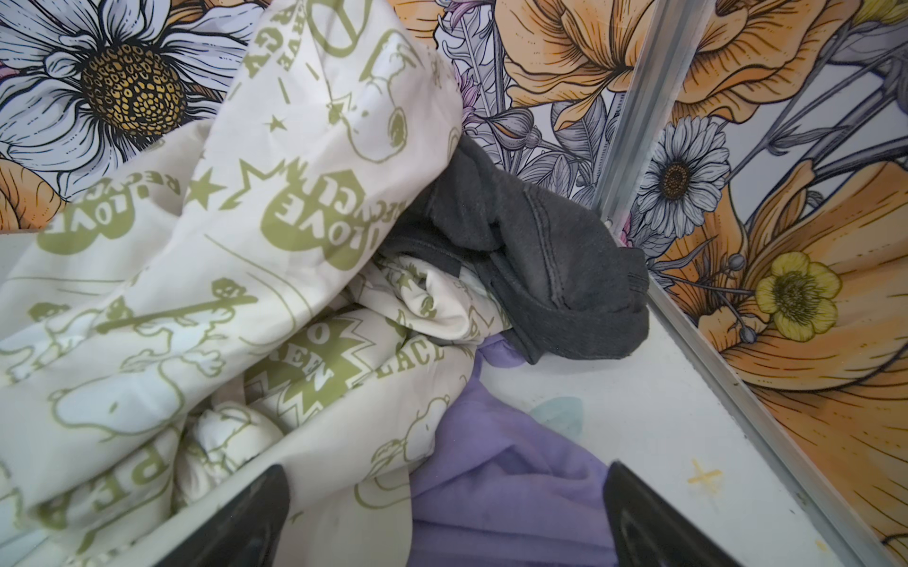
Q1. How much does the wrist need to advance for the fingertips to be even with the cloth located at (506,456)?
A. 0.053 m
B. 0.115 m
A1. A. 0.053 m

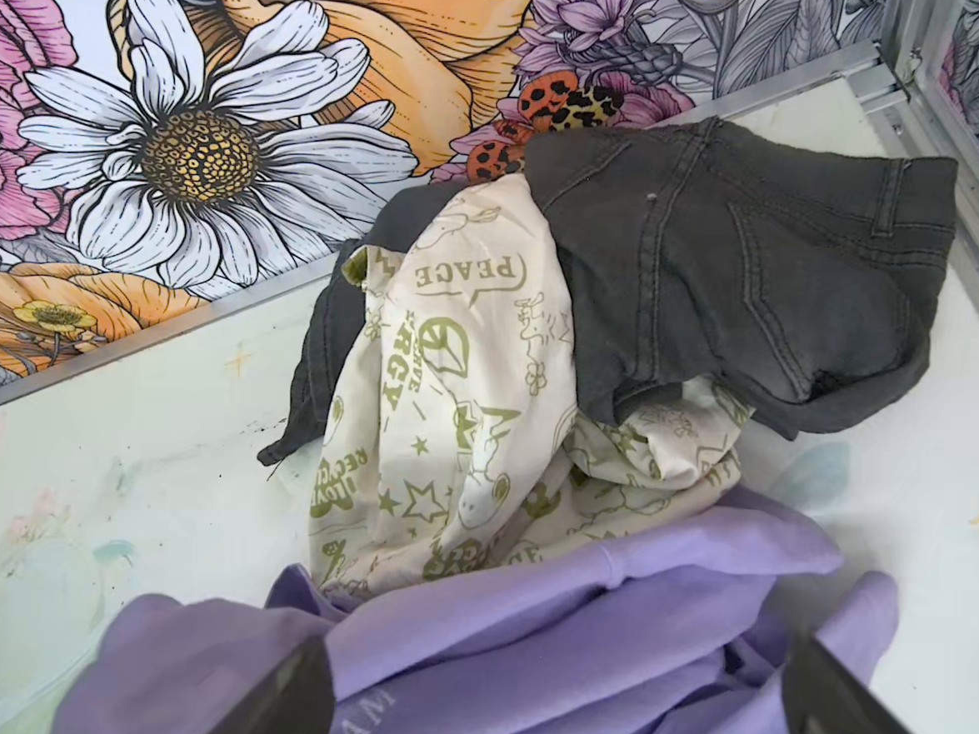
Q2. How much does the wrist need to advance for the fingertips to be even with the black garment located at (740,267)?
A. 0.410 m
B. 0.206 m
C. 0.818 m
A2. B. 0.206 m

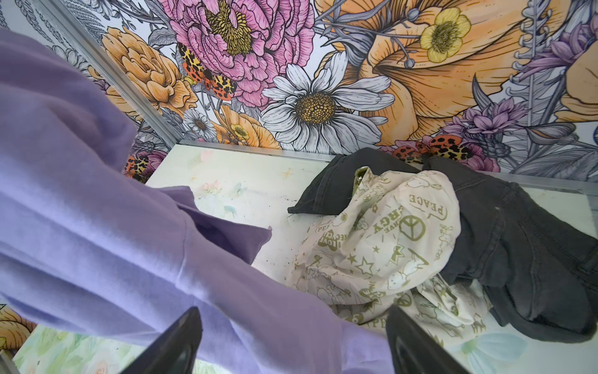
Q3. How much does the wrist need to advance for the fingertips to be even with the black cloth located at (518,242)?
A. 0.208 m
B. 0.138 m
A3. B. 0.138 m

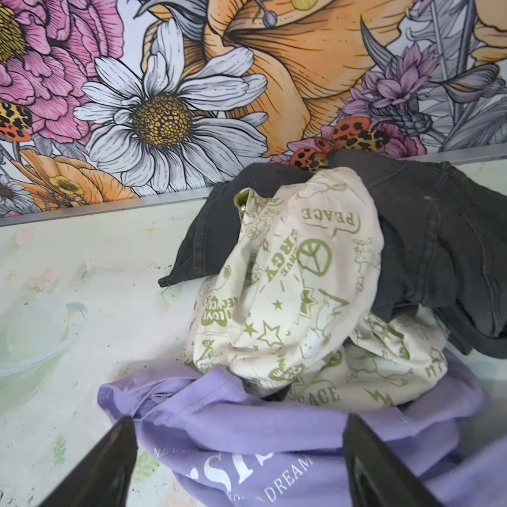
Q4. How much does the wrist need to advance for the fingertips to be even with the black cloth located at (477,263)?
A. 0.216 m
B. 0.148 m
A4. B. 0.148 m

